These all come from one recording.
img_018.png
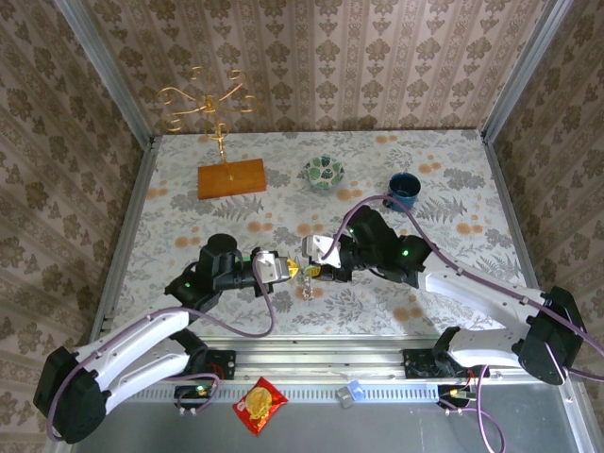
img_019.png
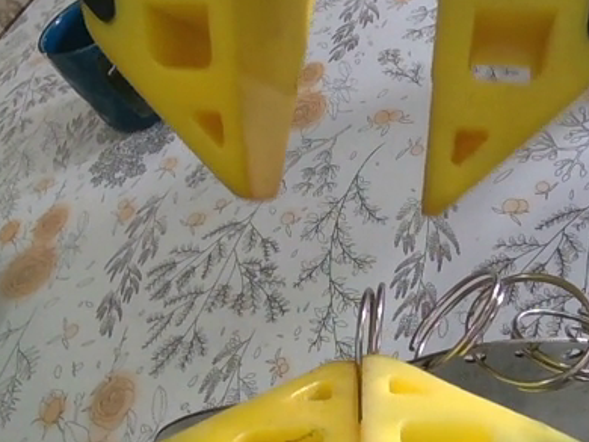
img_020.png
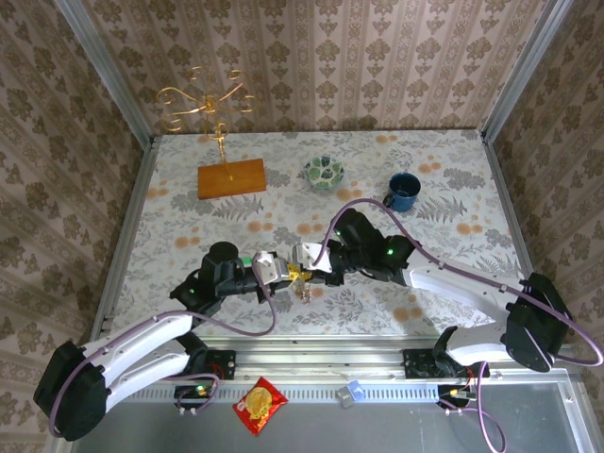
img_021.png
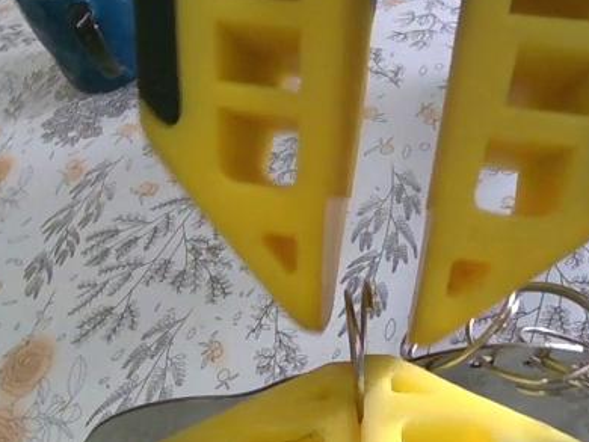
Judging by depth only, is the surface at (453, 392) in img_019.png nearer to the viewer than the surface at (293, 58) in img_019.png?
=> Yes
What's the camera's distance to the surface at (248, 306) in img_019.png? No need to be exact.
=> 34 cm
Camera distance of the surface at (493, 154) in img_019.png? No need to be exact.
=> 8 cm
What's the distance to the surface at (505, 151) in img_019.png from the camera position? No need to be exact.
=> 8 cm
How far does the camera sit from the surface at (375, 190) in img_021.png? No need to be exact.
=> 33 cm
